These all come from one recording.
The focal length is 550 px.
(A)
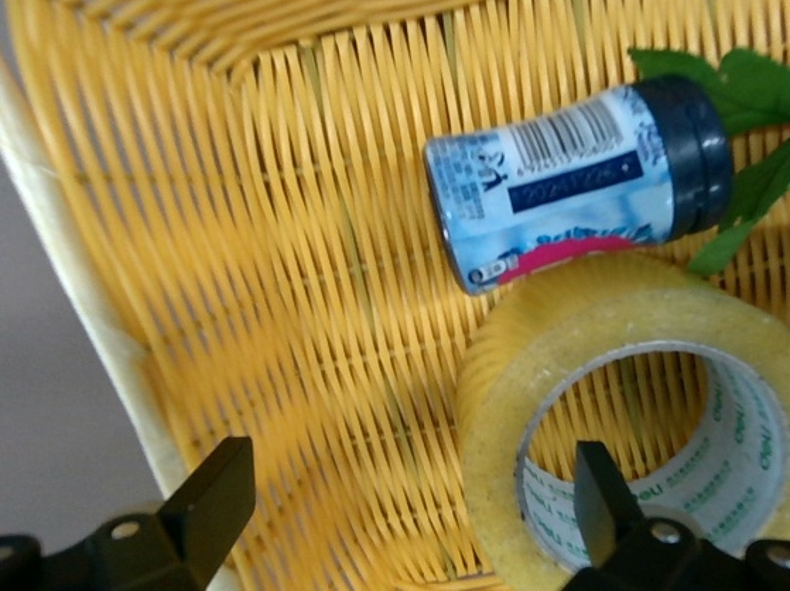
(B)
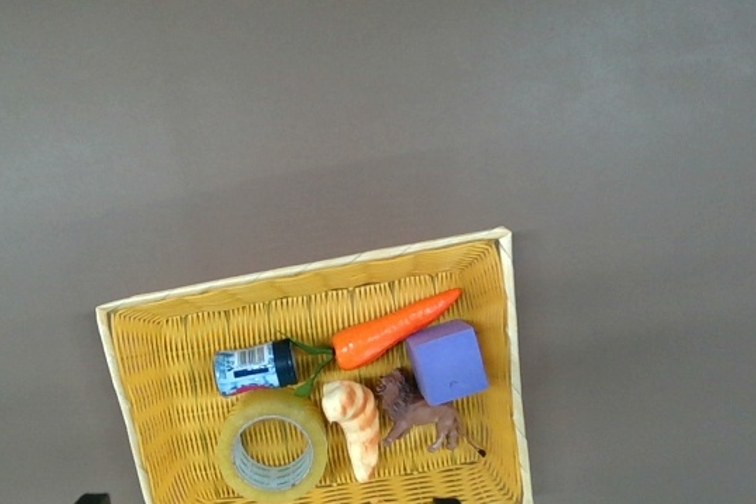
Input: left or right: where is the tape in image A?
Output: Right.
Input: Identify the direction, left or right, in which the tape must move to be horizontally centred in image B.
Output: Right.
